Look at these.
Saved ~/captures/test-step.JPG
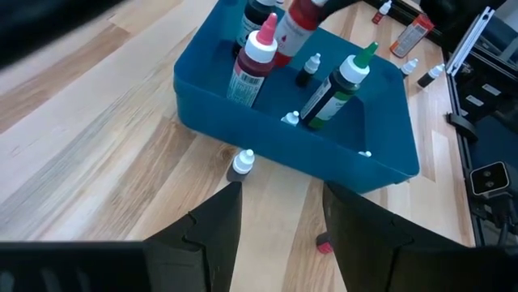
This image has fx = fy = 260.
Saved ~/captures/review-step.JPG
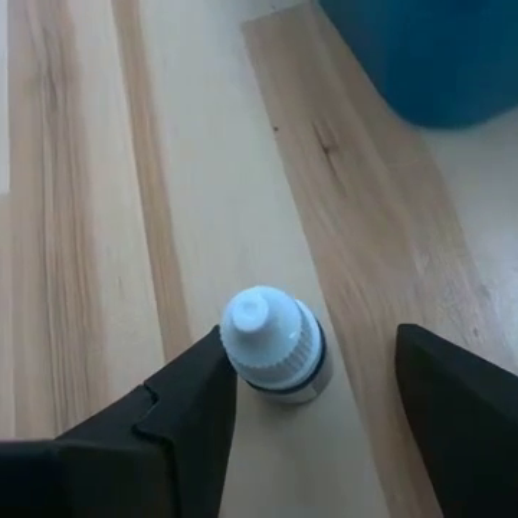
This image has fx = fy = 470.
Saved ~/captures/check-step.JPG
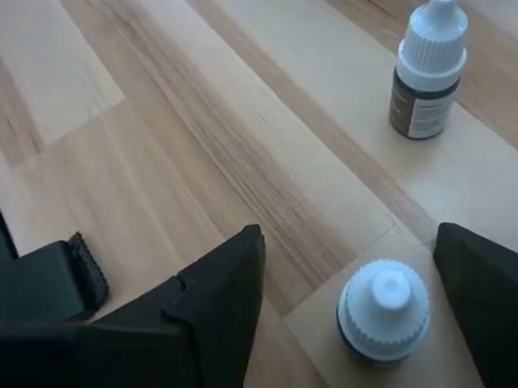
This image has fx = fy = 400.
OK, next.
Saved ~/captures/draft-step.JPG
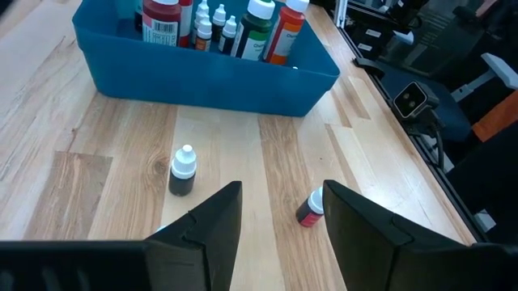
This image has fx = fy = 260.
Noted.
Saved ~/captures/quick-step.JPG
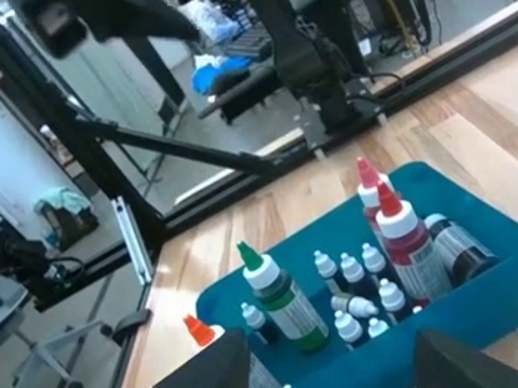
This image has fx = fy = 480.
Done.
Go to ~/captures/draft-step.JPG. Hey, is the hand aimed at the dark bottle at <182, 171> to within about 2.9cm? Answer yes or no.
No
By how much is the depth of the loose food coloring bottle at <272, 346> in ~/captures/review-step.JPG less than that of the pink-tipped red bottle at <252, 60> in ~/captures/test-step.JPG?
16.1cm
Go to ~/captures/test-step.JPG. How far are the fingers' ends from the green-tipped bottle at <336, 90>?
19.8cm
